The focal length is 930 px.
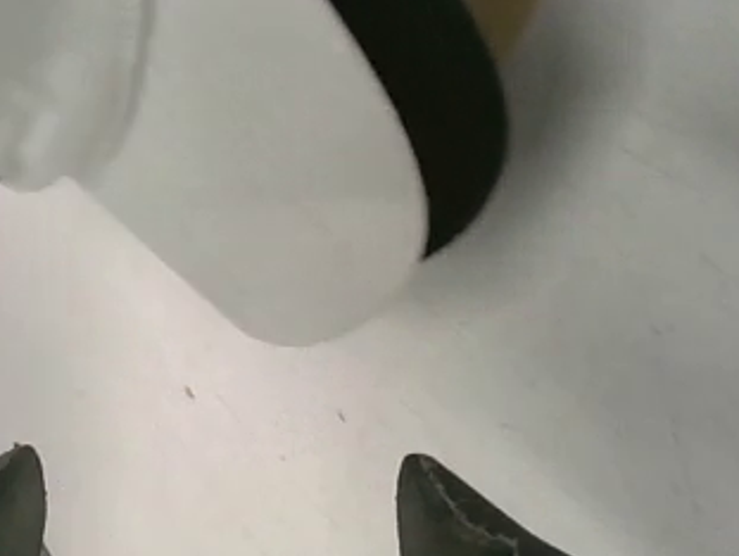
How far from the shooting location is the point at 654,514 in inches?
9.58

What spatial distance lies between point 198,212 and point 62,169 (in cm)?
3.3

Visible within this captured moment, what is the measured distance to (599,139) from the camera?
9.73 inches

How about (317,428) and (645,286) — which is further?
(317,428)

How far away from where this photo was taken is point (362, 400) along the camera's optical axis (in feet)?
1.064

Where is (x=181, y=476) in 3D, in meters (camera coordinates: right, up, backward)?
(-0.088, -0.093, -0.427)

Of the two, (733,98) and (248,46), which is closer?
(248,46)

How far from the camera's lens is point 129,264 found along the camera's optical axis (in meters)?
0.444

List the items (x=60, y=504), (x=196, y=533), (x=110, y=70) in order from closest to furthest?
(x=110, y=70) < (x=196, y=533) < (x=60, y=504)

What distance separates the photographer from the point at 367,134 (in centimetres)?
19.5

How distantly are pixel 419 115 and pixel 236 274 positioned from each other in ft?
0.225

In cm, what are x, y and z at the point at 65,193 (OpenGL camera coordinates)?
(-16.3, 4.5, -49.0)

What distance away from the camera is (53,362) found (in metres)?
0.530

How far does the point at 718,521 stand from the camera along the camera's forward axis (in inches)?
9.08

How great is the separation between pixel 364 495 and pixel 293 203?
15.2cm

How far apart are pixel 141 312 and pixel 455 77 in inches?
11.02

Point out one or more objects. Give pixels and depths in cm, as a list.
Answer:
- black brim (362, 10): 18.1 cm

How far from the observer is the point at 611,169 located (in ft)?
0.806
